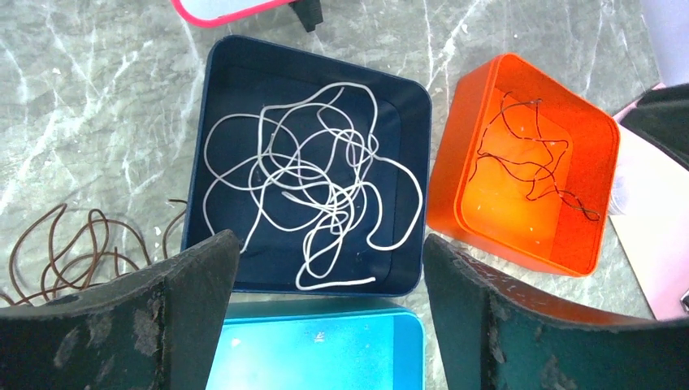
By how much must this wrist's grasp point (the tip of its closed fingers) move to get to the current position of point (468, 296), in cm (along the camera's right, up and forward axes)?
(4.0, -1.0, -5.5)

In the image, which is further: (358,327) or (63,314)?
(358,327)

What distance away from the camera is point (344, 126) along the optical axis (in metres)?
0.335

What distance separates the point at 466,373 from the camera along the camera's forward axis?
0.096m

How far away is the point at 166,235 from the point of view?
27.8cm

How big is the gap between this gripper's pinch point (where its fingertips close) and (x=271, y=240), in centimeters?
16.5

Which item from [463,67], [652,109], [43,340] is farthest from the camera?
[463,67]

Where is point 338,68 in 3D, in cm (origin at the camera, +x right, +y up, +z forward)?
(-0.4, 10.6, 28.9)

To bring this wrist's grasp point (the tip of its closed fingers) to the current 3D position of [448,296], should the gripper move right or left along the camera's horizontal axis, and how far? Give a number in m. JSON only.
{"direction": "right", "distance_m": 0.039}

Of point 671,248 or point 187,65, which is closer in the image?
point 187,65

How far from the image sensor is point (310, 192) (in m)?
0.316

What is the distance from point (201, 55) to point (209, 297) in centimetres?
24.9

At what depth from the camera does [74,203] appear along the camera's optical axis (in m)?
0.258

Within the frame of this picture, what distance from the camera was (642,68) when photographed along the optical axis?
1.661 feet

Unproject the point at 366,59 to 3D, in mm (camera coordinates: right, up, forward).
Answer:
(23, 138, 351)

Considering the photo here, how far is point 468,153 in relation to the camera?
323 millimetres

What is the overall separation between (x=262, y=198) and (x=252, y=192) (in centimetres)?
1.1

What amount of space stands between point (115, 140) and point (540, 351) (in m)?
0.306

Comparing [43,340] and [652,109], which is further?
[652,109]

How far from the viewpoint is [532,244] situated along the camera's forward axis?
405 millimetres

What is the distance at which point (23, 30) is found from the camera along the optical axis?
0.837 ft

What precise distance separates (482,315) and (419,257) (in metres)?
0.211

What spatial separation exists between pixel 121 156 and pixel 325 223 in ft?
0.568

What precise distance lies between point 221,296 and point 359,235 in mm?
212

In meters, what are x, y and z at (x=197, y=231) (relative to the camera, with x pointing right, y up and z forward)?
(-0.118, -0.028, 0.281)

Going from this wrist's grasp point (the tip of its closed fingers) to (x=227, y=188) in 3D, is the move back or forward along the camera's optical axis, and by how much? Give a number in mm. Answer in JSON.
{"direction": "forward", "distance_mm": 144}

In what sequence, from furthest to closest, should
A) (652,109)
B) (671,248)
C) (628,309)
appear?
(671,248)
(628,309)
(652,109)
